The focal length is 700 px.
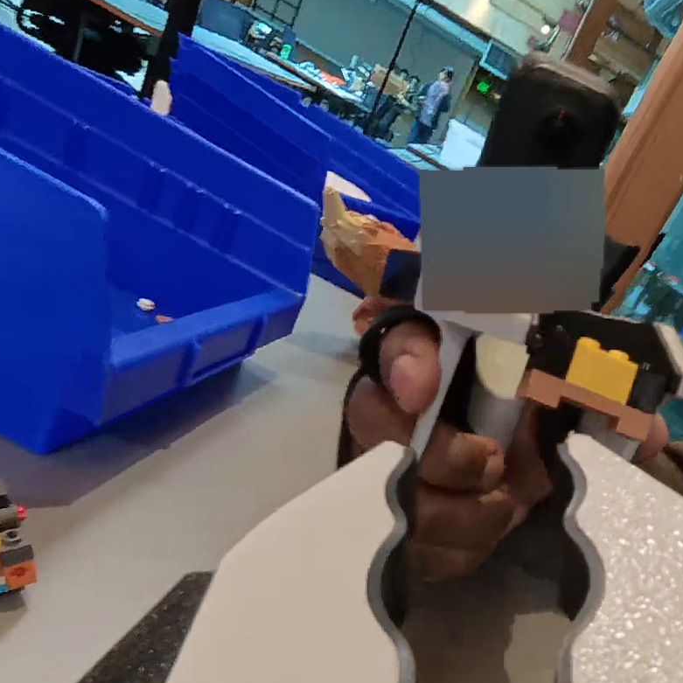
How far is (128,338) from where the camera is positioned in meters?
0.301

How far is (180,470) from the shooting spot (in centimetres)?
32.4

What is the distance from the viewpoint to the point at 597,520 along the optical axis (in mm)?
94

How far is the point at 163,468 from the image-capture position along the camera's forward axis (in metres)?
0.322

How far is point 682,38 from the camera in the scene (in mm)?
1675

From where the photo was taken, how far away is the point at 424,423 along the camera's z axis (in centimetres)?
19.6

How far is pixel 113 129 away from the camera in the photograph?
47.6 centimetres

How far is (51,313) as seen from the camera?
0.896 feet

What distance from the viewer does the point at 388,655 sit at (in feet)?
0.247
